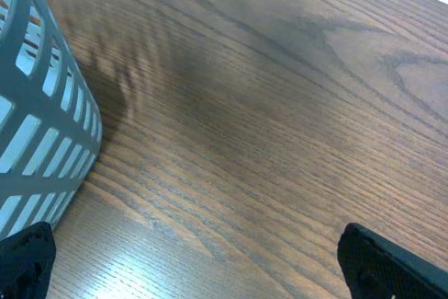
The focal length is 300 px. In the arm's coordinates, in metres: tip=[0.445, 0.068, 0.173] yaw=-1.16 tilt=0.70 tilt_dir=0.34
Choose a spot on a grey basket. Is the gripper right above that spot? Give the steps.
Grey basket: at (1, 123)
Going straight down, the gripper lands at: (182, 220)
Error right in the image ≈ -0.065 m
Error up in the image ≈ 0.037 m
Image right, in the arm's axes = (cos(yaw), sin(yaw)) = (cos(-1.16), sin(-1.16)) = (0.399, -0.917)
Image up, in the arm's axes = (-sin(yaw), cos(yaw)) = (0.917, 0.399)
Move = error right × image right + error up × image up = -0.065 × (0.399, -0.917) + 0.037 × (0.917, 0.399) = (0.008, 0.074) m
Target = tip + move = (0.445, 0.068) + (0.008, 0.074) = (0.453, 0.142) m
Length of the move = √(0.008² + 0.074²) = 0.074 m
Lined up (within 0.02 m)? 0.074 ≥ 0.02, so no
